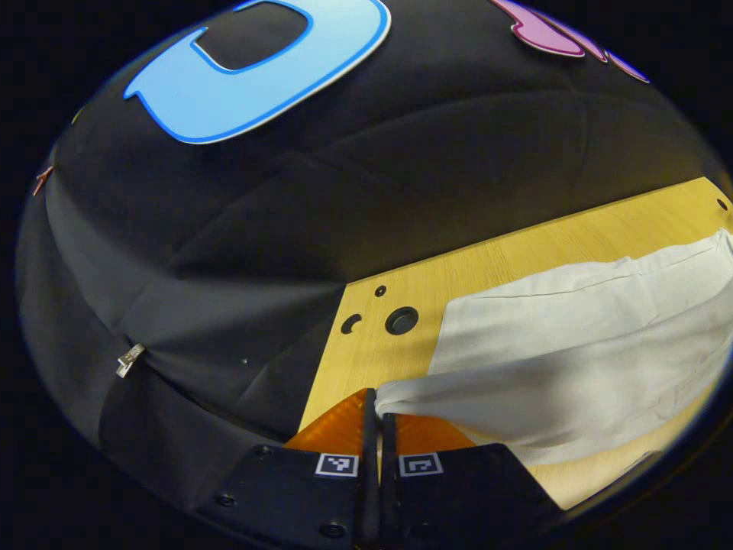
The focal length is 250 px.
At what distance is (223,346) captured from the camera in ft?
1.517

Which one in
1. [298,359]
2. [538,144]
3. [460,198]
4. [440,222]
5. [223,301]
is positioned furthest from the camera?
[298,359]

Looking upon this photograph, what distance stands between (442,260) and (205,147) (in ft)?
1.372

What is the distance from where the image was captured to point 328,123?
0.206 meters

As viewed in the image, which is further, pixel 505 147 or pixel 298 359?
pixel 298 359

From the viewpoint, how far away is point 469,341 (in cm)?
26.4

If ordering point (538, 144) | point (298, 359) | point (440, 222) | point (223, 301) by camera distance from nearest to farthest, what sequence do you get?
point (538, 144)
point (440, 222)
point (223, 301)
point (298, 359)

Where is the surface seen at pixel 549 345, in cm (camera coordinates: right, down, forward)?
(19.5, 8.5, 19.8)

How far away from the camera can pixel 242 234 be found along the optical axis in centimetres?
34.5

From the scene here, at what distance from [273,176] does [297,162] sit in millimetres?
38

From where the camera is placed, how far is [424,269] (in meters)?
0.422

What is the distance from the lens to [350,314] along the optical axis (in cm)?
43.7

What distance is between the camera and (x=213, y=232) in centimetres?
33.5

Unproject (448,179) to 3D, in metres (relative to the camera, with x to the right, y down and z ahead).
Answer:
(0.100, -0.135, 0.269)

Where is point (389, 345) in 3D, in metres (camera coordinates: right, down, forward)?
(0.032, 0.114, 0.332)

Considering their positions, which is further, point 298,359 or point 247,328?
point 298,359

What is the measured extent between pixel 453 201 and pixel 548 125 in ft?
0.595

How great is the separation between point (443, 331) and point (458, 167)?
235 millimetres

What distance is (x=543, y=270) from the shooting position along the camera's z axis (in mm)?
282

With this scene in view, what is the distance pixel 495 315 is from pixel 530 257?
131 millimetres

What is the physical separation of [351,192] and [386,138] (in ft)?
0.299

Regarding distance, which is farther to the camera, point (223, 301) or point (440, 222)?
point (223, 301)

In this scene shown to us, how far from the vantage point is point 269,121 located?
19.7 centimetres
